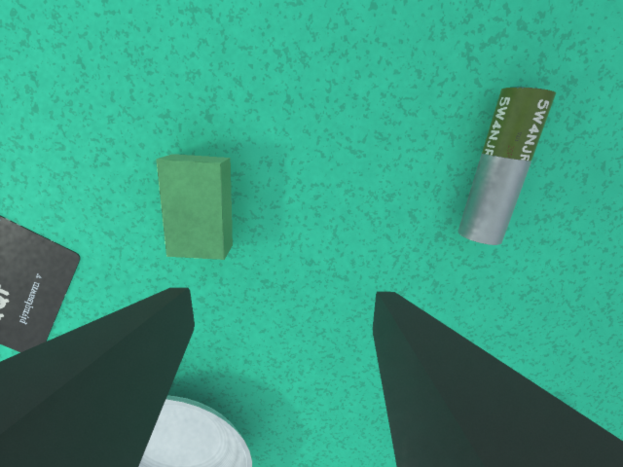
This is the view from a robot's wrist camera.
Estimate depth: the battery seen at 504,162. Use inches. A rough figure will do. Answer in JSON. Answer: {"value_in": 6}
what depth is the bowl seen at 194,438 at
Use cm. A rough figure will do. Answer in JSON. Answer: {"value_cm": 22}
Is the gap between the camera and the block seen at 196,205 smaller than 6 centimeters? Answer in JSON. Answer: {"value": false}
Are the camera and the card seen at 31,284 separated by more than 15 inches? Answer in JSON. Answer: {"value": false}
